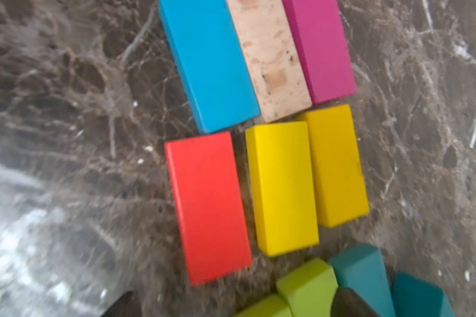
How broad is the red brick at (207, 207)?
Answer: 3.0 cm.
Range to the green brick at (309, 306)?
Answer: 12.7 cm.
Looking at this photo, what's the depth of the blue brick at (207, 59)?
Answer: 11.2 cm.
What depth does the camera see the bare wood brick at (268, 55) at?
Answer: 12.3 cm.
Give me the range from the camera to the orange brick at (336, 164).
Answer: 13.5 cm.
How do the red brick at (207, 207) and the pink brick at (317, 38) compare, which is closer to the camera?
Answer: The red brick.
